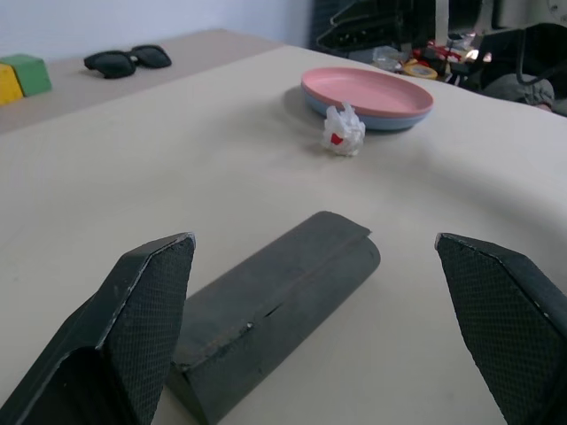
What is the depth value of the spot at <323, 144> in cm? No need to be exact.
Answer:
41
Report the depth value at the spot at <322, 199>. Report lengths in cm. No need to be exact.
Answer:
33
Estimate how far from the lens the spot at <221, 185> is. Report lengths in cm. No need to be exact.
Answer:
33
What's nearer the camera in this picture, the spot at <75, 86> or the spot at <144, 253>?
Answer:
spot at <144, 253>
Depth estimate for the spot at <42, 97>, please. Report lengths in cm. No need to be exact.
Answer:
45
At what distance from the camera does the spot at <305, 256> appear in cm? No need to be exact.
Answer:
22
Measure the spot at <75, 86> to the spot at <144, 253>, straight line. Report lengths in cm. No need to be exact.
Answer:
53
